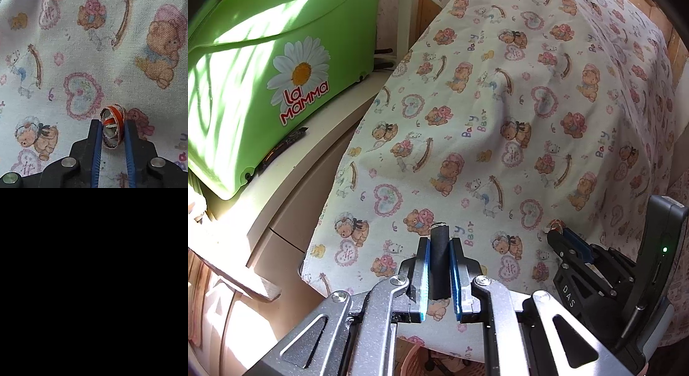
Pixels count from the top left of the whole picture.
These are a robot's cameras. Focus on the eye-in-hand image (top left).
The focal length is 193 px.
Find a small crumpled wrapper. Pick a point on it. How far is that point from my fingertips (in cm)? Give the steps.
Where the fingertips would meet: at (114, 128), depth ≈ 12.9 cm
Small crumpled wrapper: at (112, 126), depth ≈ 12.2 cm
Forward = object depth − fingertip depth = 12.2 − 12.9 = -0.7 cm
Right of the fingertips ≈ -0.1 cm
Down from the fingertips ≈ -0.3 cm
Total distance = √(forward² + right² + down²) = √((-0.7)² + (-0.1)² + (-0.3)²) = 0.8 cm
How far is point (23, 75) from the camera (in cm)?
15.8
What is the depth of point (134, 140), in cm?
9.9
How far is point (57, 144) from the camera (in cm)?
13.1
